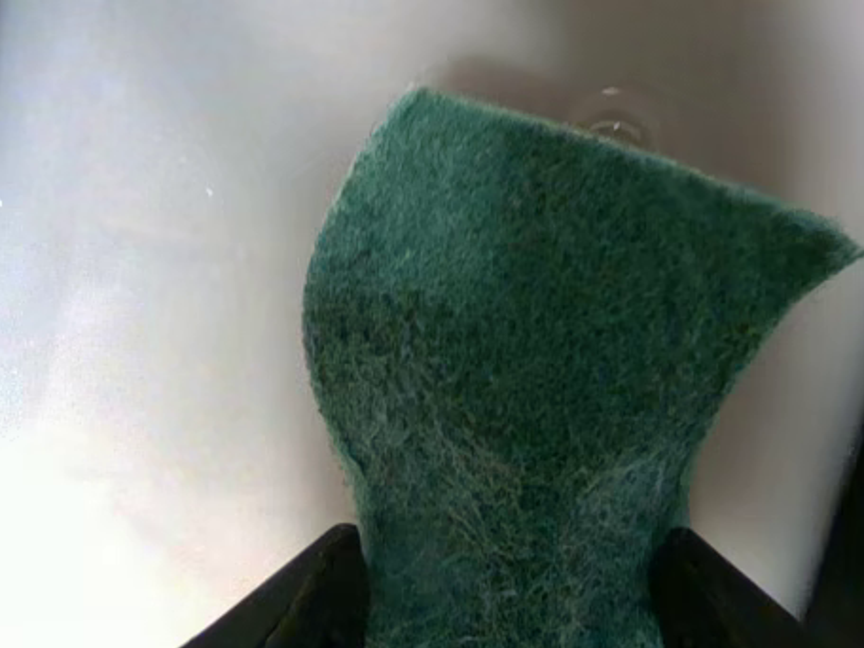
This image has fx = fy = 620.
[INFO] the green sponge offset above or below gripper aim (wrist camera): Up by 1.7 in.
[INFO] camera depth of the green sponge: 3.1 in.
